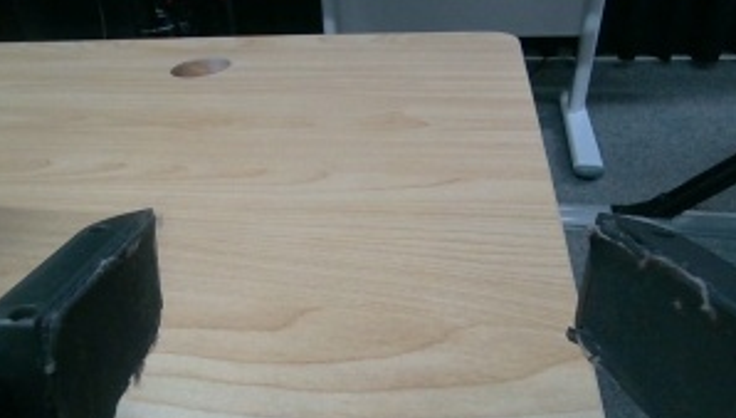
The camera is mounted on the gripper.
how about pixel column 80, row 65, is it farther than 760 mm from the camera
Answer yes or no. No
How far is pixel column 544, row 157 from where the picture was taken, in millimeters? 288 mm
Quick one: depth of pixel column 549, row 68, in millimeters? 2190 mm
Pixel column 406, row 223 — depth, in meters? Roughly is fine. 0.24 m
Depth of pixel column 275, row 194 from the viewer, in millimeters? 265 mm
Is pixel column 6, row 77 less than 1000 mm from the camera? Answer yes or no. Yes
